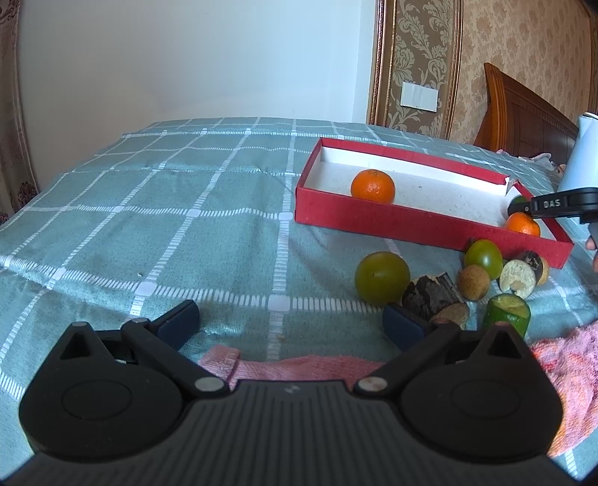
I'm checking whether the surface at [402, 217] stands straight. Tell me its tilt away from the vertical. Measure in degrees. ~4°
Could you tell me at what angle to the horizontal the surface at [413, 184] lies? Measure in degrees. ~1°
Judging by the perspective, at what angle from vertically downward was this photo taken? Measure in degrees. ~54°
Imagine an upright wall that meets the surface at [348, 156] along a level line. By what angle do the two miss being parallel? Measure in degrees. ~18°
